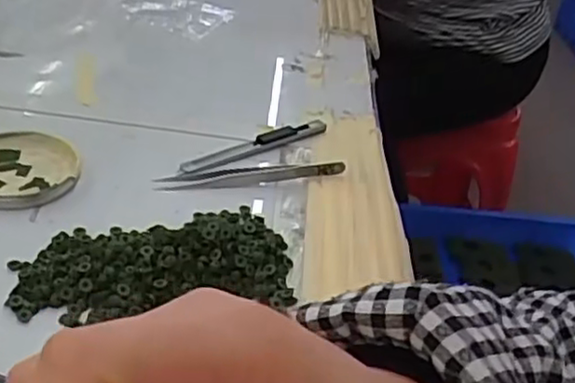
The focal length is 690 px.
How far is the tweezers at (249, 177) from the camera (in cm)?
46.4
